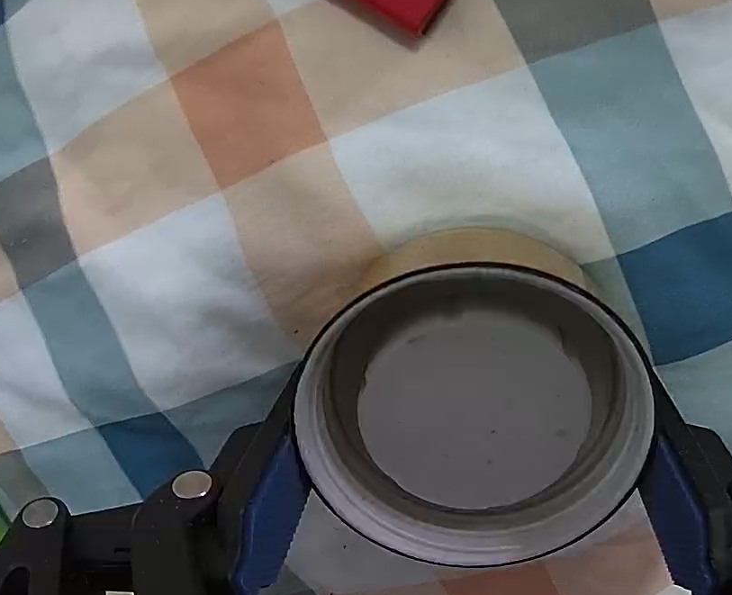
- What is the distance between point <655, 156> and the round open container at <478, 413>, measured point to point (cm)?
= 6.4
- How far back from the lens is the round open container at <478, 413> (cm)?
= 9.7
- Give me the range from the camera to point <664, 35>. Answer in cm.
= 9.3
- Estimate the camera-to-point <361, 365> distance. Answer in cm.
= 10.0
